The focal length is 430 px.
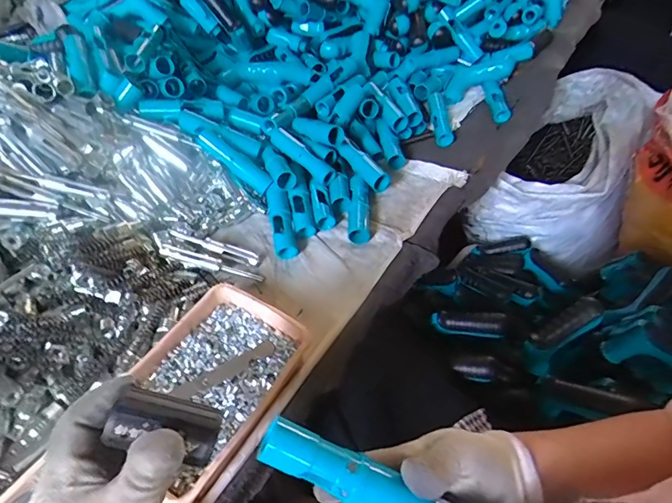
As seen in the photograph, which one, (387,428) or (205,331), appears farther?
(387,428)

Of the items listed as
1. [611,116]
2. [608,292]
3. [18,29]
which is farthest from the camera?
[18,29]

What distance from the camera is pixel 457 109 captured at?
83.1cm

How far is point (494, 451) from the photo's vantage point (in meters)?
0.32

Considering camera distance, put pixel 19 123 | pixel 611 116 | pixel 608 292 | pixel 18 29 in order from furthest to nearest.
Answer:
pixel 18 29 > pixel 611 116 > pixel 608 292 > pixel 19 123

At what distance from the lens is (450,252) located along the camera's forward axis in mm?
1053

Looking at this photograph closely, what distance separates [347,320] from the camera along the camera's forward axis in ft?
1.66

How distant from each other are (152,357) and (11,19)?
1.05 metres

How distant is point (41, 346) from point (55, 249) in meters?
0.12

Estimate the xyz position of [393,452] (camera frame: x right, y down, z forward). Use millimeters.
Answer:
(43, 151, 324)

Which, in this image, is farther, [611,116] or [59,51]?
[611,116]

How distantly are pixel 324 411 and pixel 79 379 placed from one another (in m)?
0.34

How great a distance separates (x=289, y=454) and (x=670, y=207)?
742mm

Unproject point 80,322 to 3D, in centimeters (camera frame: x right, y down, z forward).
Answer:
(-28.1, 7.9, 47.7)

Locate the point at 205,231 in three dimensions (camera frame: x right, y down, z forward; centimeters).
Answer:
(-18.5, -2.8, 61.3)

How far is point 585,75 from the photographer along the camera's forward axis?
890 mm

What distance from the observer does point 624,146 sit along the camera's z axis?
881mm

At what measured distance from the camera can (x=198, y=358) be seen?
1.568 ft

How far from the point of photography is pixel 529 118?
0.89 m

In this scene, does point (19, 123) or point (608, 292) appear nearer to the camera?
point (19, 123)

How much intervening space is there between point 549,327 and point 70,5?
1316 mm

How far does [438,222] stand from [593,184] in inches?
14.63

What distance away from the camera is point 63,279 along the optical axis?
50.5cm
